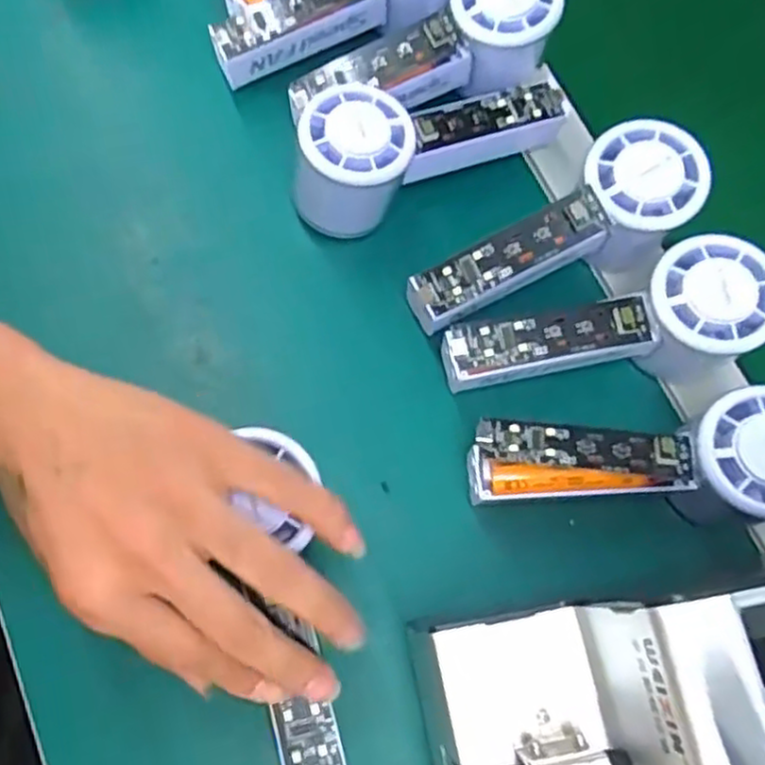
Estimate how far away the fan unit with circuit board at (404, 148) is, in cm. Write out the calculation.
Endpoints: (297, 124), (564, 120)
True size ~ 14.4 cm
Size in pixels = sqrt((564 - 297)**2 + (124 - 120)**2) = 267 px
Focal length ~ 710 px
Depth = focal length * true size / size in pixels = 710 * 14.4 / 267 = 38.3 cm
